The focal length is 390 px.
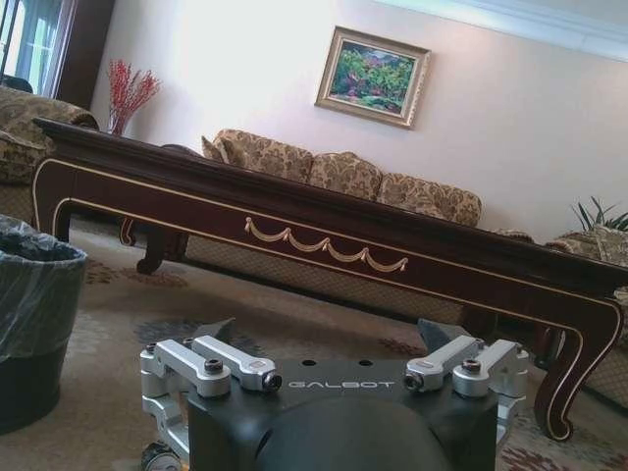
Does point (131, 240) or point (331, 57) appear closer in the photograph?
point (131, 240)

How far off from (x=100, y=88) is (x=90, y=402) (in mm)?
3140

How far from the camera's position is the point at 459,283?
3.400 ft

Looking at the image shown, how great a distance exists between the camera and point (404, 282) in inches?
40.79

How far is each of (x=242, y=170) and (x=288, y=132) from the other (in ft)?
7.200

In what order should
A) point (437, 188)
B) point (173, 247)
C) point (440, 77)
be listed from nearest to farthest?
point (173, 247) → point (437, 188) → point (440, 77)

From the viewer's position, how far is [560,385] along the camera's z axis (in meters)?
1.048

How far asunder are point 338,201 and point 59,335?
26.22 inches

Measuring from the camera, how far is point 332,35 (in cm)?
304.6

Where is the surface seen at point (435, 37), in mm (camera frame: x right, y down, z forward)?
(997, -1593, 3032)

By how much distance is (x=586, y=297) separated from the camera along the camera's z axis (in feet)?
3.365

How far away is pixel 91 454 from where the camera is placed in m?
0.556

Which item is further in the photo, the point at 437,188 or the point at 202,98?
the point at 202,98

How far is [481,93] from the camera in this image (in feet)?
9.950

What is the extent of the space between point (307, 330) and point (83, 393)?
0.911 m

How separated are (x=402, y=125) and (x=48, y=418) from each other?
294.8cm

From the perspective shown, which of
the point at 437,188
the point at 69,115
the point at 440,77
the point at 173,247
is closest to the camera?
the point at 69,115

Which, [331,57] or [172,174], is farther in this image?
[331,57]

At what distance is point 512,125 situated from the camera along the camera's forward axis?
3032 mm

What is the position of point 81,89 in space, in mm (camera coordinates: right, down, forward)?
(-1764, -1150, 2951)

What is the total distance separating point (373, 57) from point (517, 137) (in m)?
1.312

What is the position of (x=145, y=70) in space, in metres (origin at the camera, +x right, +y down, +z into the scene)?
(-1.328, -1.362, 3.093)

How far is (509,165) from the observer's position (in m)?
3.038
